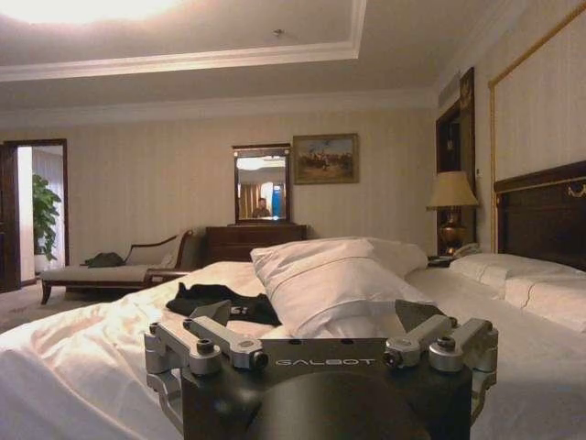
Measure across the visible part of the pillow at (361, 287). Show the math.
Actual size ≈ 44.7 cm
Edge pixels: (266, 289), (413, 287)
Apparent size = √((413 - 266)² + (289 - 287)²) = 147 px
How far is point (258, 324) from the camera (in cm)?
111.5
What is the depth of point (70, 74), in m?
3.63
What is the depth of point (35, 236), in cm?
521.0
